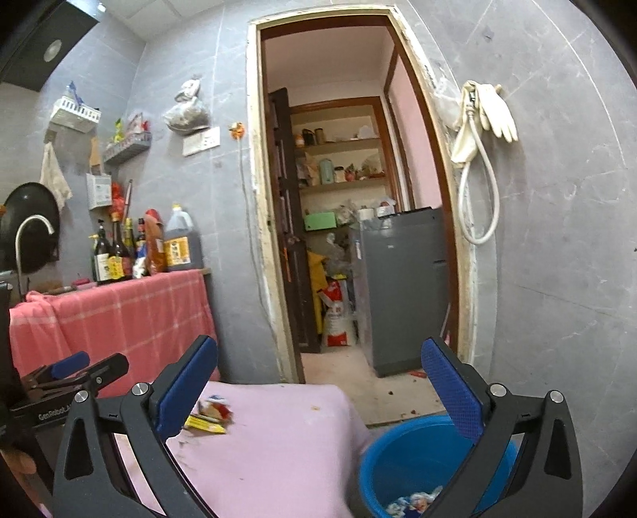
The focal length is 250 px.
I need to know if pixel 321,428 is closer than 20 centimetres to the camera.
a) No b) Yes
a
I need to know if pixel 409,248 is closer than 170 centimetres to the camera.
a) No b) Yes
b
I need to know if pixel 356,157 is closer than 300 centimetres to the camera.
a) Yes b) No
a
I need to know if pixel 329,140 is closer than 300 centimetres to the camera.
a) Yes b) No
a
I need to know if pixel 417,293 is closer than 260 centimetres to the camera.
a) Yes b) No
a
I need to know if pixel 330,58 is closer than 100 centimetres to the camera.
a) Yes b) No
b
